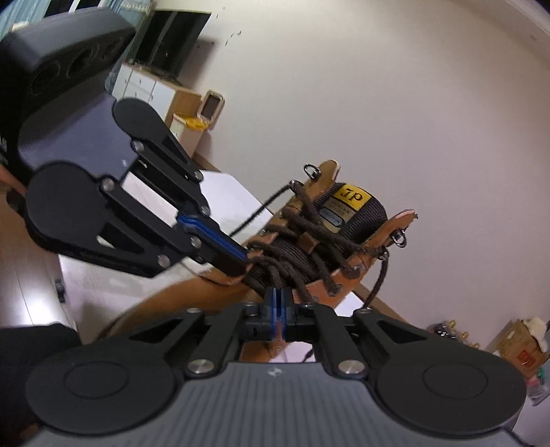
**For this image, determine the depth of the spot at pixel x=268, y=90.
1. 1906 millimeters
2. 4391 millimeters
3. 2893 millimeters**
1.

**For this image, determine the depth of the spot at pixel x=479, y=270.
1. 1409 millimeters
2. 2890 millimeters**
1.

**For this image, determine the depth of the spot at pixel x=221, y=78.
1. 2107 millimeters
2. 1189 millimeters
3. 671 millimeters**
1.

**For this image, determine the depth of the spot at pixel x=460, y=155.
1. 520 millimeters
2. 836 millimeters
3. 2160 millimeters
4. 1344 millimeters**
4.

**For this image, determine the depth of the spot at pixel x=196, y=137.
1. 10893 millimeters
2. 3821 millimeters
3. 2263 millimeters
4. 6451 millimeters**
3.

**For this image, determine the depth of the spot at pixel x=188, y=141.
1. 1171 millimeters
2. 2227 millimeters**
2.

